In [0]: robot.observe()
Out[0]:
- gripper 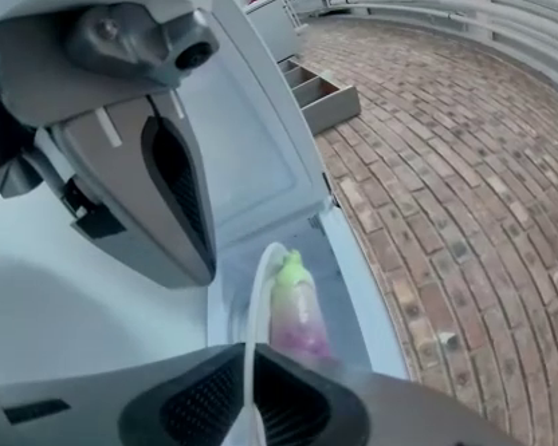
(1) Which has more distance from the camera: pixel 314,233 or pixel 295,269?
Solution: Looking at pixel 295,269 and pixel 314,233, the one further back is pixel 314,233.
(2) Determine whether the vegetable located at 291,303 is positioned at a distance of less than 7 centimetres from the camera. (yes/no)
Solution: No.
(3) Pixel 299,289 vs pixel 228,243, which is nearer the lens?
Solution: Comparing pixel 299,289 with pixel 228,243, the nearer to the camera is pixel 299,289.
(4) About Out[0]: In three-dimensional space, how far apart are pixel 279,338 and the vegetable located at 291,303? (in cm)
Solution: Taking depth into account, pixel 279,338 and the vegetable located at 291,303 are 2.6 centimetres apart.
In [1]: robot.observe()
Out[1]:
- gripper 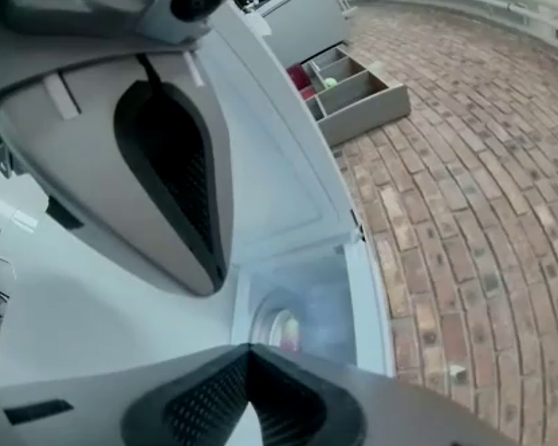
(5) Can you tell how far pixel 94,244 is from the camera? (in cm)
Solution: Seen from the camera, pixel 94,244 lies at a depth of 6.3 centimetres.
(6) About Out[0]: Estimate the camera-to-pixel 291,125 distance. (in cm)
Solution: From the lens, pixel 291,125 is about 20.4 centimetres away.
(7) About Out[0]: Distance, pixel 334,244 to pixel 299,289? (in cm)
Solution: A string stretched from pixel 334,244 to pixel 299,289 would measure 11.8 centimetres.
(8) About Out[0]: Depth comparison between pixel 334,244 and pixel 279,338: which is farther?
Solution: Looking at pixel 334,244 and pixel 279,338, the one further back is pixel 334,244.
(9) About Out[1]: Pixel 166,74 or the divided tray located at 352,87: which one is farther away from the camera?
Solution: As for pixel 166,74 and the divided tray located at 352,87, the farther away is the divided tray located at 352,87.
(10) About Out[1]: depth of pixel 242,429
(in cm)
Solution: The z-distance from the camera to pixel 242,429 is 20.4 centimetres.
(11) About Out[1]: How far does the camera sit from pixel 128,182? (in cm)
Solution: The distance from the camera to pixel 128,182 is 6.1 centimetres.
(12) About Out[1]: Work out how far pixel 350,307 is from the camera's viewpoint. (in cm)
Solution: Pixel 350,307 appears at a camera distance of 46.2 centimetres.
